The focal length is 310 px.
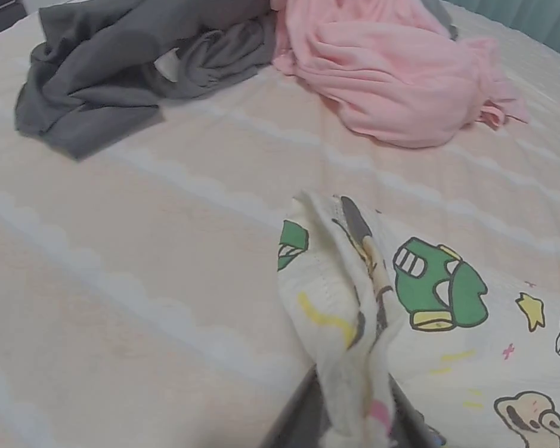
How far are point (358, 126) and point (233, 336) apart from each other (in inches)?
7.29

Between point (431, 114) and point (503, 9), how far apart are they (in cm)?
141.3

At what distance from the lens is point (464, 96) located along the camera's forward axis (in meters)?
0.213

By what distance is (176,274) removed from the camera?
0.158 meters

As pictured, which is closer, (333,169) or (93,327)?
(93,327)

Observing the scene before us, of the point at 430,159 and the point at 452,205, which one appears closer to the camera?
the point at 452,205

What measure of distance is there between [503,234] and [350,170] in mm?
125

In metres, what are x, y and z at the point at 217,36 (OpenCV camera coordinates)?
(-0.063, -0.169, 0.258)

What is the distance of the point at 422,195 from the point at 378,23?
16.2cm

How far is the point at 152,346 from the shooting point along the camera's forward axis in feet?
0.442

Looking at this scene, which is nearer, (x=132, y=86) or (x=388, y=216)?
(x=388, y=216)

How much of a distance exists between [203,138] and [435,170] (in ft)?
0.603

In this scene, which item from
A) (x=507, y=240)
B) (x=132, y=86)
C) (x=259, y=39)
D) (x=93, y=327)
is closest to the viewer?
(x=93, y=327)

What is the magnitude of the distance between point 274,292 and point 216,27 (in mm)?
229

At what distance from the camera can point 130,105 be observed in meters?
0.224

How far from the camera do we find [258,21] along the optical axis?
0.933 feet

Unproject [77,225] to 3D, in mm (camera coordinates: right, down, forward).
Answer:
(-120, 2, 171)

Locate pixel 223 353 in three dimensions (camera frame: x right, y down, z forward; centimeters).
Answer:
(-2.6, 5.7, 13.5)

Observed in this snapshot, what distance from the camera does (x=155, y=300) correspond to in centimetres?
14.9

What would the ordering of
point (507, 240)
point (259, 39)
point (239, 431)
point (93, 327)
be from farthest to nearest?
point (259, 39), point (507, 240), point (93, 327), point (239, 431)

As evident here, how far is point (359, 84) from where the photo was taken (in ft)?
0.744

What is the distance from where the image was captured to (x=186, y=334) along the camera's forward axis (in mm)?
140

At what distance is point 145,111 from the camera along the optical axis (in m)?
0.227
